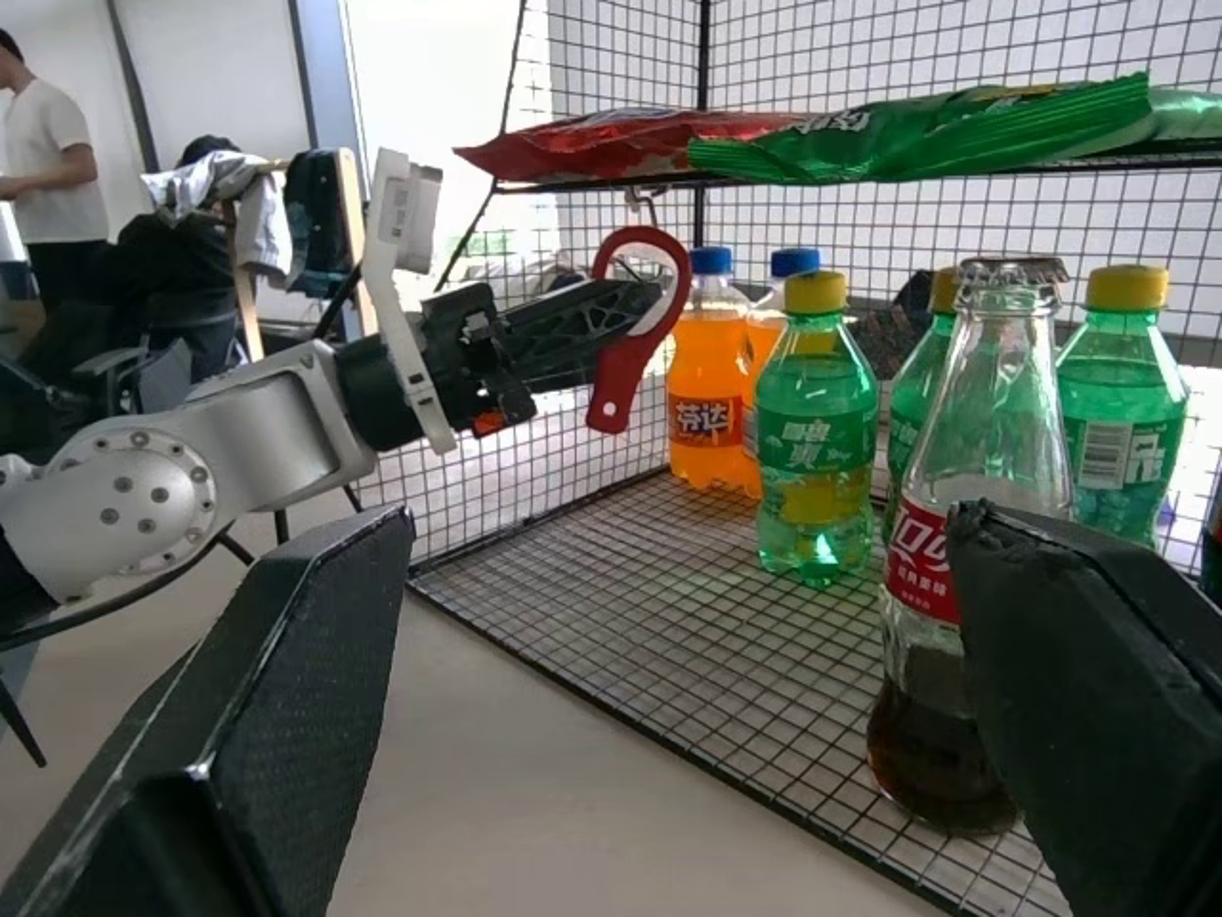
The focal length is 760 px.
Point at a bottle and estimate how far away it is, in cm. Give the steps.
Position in the image: (816, 392)
Edge pixels: (817, 274), (817, 585)
Apparent size = 585 − 274 = 311 px
Physical size ≈ 16.2 cm
Depth = focal length × physical size / apparent size = 760 × 16.2 / 311 = 39.6 cm
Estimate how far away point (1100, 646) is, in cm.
6.8
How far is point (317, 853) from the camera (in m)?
0.068
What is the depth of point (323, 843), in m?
0.070
